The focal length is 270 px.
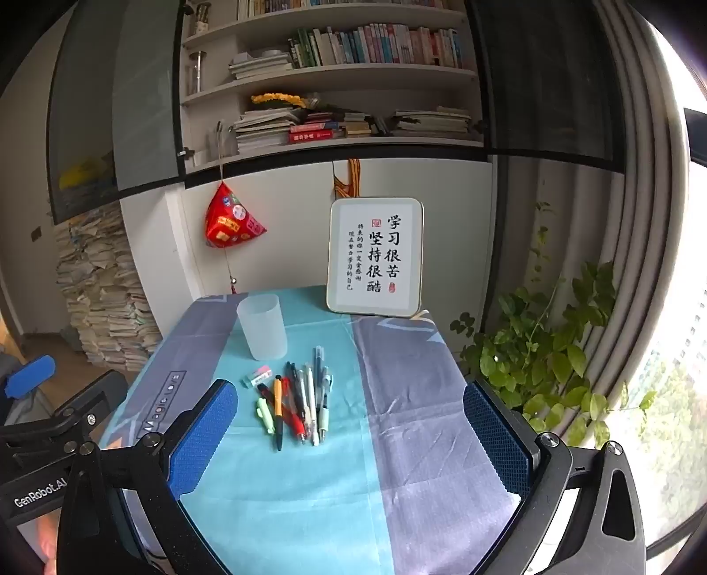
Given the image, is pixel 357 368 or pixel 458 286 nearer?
pixel 357 368

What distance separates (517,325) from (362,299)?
0.337 metres

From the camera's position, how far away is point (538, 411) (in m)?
0.491

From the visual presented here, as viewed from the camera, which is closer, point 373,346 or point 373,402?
point 373,402

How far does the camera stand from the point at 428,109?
84.9 cm

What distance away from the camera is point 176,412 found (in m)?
0.331

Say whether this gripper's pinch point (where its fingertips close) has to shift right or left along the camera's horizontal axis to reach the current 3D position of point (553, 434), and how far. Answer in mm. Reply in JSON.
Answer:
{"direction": "right", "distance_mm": 63}

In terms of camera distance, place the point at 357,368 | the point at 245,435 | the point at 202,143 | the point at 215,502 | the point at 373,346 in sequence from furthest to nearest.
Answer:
the point at 202,143 → the point at 373,346 → the point at 357,368 → the point at 245,435 → the point at 215,502

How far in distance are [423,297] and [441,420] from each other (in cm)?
67.5

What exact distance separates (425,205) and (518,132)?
398 mm

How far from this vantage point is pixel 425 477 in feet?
0.800

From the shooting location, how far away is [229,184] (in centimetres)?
72.7

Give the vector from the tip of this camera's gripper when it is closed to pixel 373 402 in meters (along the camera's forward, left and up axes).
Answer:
(0.222, -0.028, -0.099)

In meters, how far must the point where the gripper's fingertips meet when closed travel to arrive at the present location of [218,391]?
0.064

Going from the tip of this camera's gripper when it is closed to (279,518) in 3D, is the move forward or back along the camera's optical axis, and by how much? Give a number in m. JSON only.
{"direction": "forward", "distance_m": 0.079}

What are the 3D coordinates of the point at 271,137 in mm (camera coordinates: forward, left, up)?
(721, 253, 521)

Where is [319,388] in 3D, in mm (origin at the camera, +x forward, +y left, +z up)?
(378, 46, -124)

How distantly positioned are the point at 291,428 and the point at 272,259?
641 mm

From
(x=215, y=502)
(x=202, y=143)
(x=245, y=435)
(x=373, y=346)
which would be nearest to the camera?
(x=215, y=502)

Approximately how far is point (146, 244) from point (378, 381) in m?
0.888

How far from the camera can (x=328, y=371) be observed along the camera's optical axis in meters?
0.411

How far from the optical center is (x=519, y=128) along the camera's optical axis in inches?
22.54

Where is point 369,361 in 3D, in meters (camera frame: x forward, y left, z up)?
(0.427, -0.029, -0.093)

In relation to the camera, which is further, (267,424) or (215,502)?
(267,424)

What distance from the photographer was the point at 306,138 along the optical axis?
0.697 m

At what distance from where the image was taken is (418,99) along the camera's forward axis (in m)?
0.851

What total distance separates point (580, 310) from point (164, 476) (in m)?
0.695
